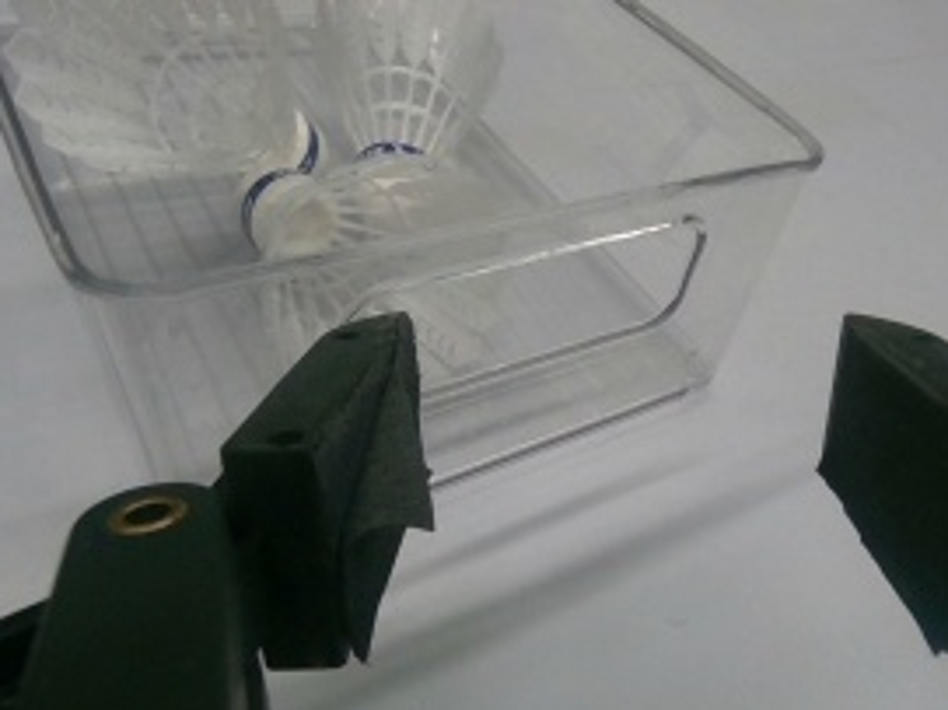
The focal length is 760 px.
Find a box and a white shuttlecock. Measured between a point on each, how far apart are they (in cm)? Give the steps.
Box: at (641, 162), depth ≈ 31.9 cm
White shuttlecock: at (411, 50), depth ≈ 23.1 cm
Gap in the image plane ≈ 7.7 cm
Depth gap = 31.9 − 23.1 = 8.8 cm
Total distance = √(gap in the image plane² + depth gap²) = √(7.7² + 8.8²) = 11.7 cm
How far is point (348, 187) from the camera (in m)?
0.198
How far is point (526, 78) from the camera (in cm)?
34.6
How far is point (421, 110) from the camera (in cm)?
23.2
